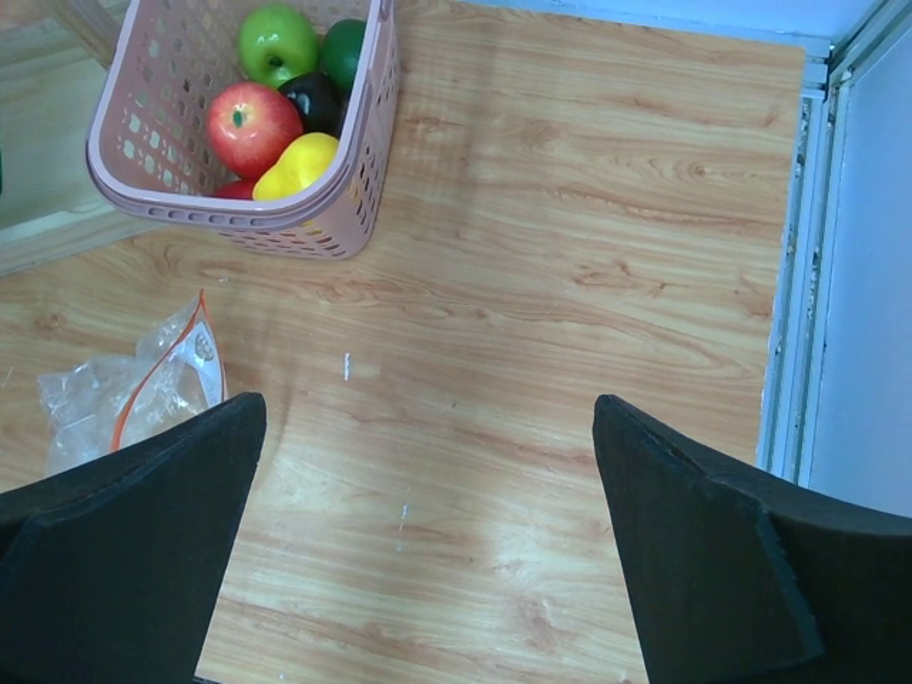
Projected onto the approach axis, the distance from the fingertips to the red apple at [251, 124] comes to 13.6 inches.
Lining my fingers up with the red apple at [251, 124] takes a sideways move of 6.3 inches left.
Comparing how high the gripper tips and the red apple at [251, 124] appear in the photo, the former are lower.
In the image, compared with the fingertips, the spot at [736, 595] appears lower.
